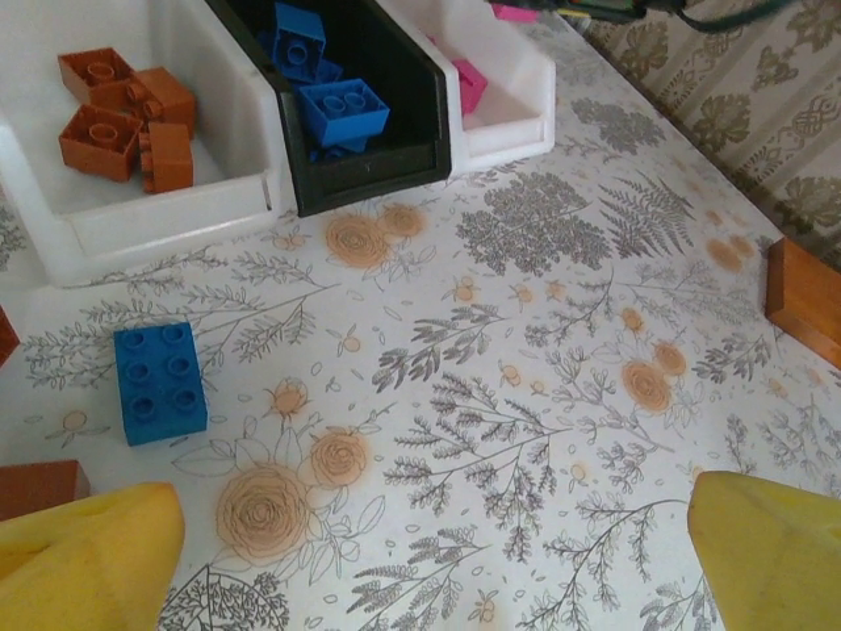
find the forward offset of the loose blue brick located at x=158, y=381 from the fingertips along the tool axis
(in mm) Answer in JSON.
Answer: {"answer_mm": 114}
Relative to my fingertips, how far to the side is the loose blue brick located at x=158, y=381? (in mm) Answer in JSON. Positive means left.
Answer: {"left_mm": 116}
